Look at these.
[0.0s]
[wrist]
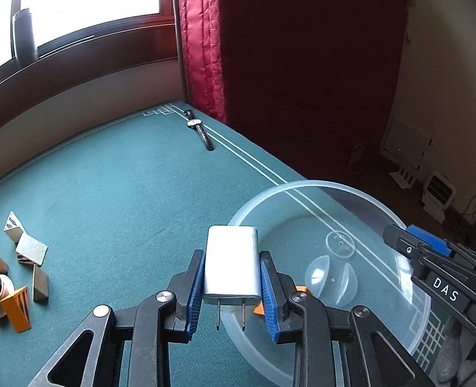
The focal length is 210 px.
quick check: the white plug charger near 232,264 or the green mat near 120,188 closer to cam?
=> The white plug charger.
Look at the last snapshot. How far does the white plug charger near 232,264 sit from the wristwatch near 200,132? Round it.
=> 30 cm.
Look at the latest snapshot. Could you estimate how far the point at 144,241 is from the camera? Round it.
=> 21 cm.
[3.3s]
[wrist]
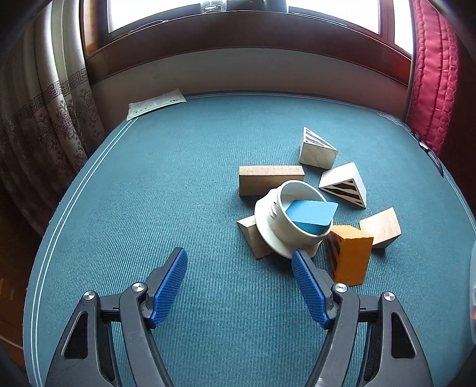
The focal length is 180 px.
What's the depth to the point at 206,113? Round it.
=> 31 cm.
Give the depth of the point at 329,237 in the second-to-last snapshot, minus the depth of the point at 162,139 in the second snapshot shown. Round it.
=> -4 cm.
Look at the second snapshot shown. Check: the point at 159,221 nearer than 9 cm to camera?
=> No.
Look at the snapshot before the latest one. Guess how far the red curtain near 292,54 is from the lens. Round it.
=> 41 cm.
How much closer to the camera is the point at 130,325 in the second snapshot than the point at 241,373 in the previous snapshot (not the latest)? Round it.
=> 7 cm.
